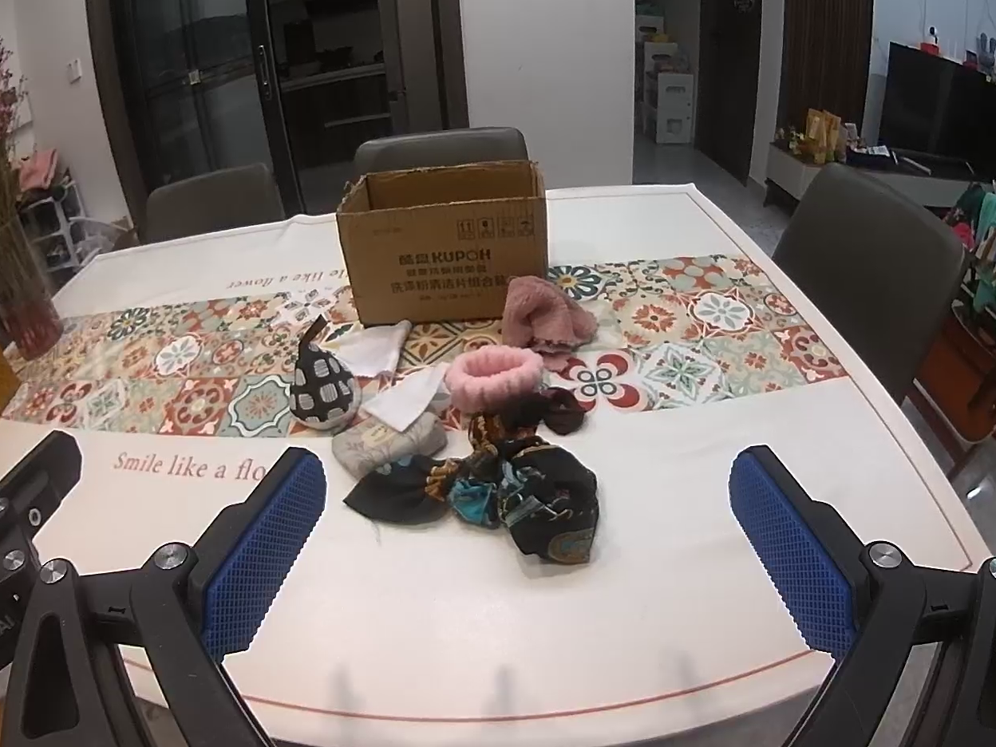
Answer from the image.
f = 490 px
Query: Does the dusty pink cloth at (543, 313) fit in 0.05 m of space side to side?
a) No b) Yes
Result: a
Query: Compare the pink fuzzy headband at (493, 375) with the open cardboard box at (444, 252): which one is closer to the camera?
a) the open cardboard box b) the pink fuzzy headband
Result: b
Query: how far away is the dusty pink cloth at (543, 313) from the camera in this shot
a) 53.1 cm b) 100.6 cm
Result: a
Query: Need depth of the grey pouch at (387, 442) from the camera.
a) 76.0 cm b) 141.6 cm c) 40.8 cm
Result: c
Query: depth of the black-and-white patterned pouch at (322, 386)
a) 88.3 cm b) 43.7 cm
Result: b
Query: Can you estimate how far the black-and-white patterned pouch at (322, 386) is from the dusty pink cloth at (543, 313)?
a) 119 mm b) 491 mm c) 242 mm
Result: c
